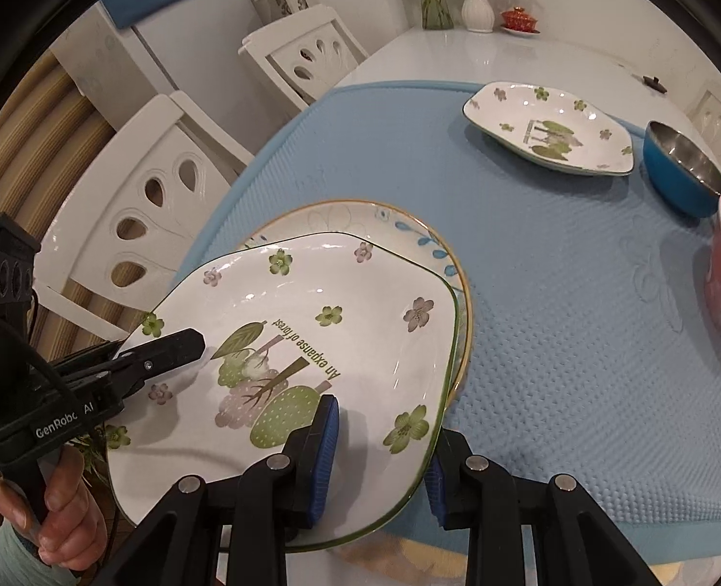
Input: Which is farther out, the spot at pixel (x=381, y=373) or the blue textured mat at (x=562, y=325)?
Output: The farther one is the blue textured mat at (x=562, y=325).
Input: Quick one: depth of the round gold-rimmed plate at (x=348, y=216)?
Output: 20.6 centimeters, roughly.
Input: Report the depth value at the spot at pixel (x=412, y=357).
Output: Somewhere near 12.9 centimeters.
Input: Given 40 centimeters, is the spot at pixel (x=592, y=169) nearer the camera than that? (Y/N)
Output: Y
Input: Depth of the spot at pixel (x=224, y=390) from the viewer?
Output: It's 14.7 centimeters away.
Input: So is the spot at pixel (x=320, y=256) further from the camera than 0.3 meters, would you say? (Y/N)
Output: N
